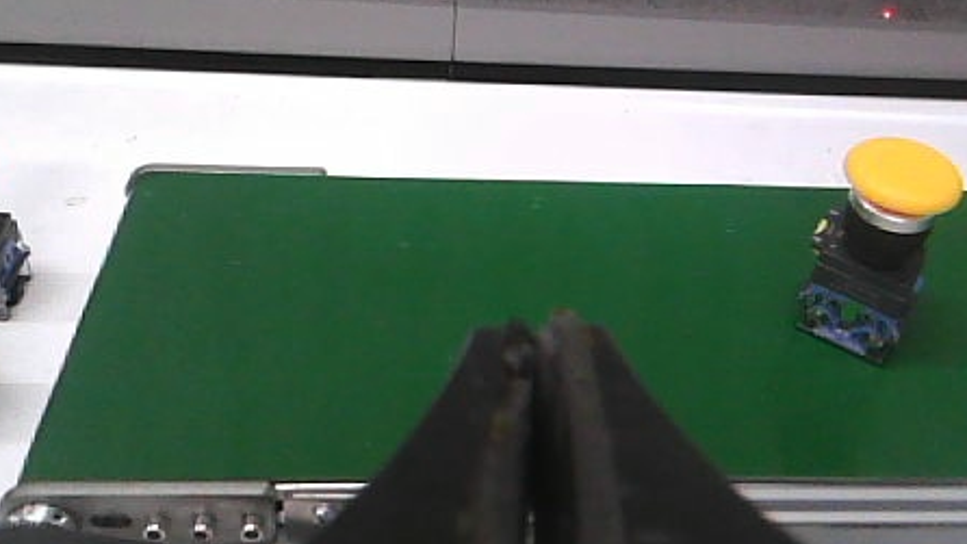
Suppose the lens faces south horizontally: is the large yellow button near (905, 176) more to the east or west of the image centre? Answer in JSON. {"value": "west"}
Suppose someone exchanges the positions of the large yellow button near (905, 176) and the green conveyor belt near (272, 328); where would the green conveyor belt near (272, 328) sit relative to the large yellow button near (905, 176) in the photo, right or left? Answer in JSON. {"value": "right"}
